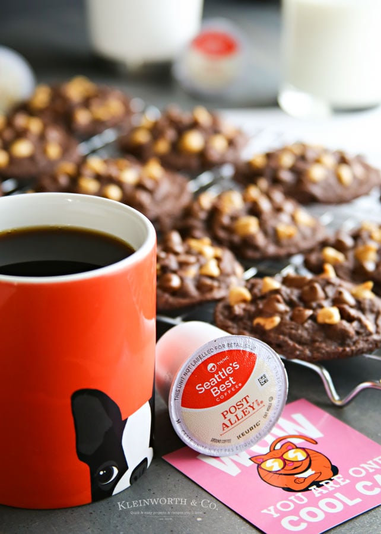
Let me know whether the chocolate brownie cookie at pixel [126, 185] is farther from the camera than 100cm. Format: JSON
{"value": false}
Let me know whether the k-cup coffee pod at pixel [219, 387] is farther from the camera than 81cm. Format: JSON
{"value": false}
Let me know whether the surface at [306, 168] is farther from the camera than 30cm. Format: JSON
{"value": true}
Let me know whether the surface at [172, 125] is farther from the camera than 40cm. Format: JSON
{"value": true}
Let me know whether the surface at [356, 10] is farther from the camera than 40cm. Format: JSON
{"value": true}
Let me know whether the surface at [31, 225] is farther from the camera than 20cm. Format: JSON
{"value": true}
